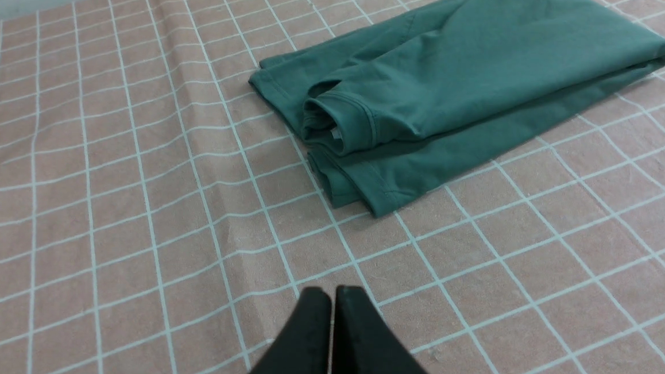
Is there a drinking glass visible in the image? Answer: No, there is not.
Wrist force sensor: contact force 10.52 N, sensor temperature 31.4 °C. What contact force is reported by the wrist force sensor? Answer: 10.52 N
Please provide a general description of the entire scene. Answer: A folded piece of dark green fabric lies on a brownish-pink cloth patterned with pale intersecting lines. The cloth is slightly wrinkled, particularly toward the left. Two dark gripper fingertips are visible at the bottom edge of the view.
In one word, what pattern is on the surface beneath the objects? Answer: Grid
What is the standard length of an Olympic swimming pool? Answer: 50 metres
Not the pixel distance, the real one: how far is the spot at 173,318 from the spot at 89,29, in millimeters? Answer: 455
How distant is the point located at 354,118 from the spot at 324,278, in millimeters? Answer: 127
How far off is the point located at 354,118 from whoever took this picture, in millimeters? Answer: 406
